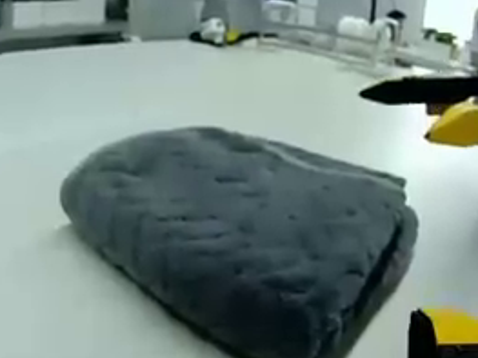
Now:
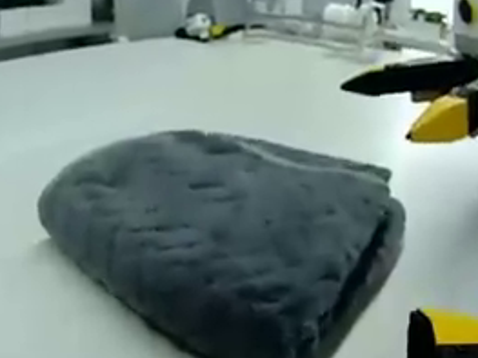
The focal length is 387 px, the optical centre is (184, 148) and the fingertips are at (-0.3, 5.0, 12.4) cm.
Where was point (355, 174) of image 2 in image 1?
[374, 180]
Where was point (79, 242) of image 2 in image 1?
[101, 229]
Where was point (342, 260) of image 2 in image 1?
[364, 258]
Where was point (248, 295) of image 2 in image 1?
[275, 285]
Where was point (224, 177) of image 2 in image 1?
[248, 174]
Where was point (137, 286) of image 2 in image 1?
[162, 273]
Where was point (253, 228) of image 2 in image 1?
[279, 222]
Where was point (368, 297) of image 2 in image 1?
[382, 297]
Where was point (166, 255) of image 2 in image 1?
[192, 245]
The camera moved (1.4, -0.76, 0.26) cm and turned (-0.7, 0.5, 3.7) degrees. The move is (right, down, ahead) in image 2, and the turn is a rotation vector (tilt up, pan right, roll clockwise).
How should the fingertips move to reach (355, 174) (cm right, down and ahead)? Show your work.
Same point in image 1: (374, 180)
Lens distortion: too large to triangulate
Estimated depth: about 23.9 cm
Right of the camera: about 11.3 cm
Down from the camera: about 1.8 cm
From the fingertips = (right, down, depth) - fingertips = (11.3, 1.8, 23.9) - (-0.3, 5.0, 12.4) = (11.6, -3.2, 11.5) cm
If I closed now, would that point be between the fingertips? no
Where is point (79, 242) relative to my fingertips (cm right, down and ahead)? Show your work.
Same point in image 1: (101, 229)
Lens distortion: too large to triangulate
Estimated depth: about 20.6 cm
Right of the camera: about -5.9 cm
Down from the camera: about 5.3 cm
From the fingertips = (right, down, depth) - fingertips = (-5.9, 5.3, 20.6) - (-0.3, 5.0, 12.4) = (-5.6, 0.3, 8.2) cm
If I closed now, would that point be between the fingertips? no
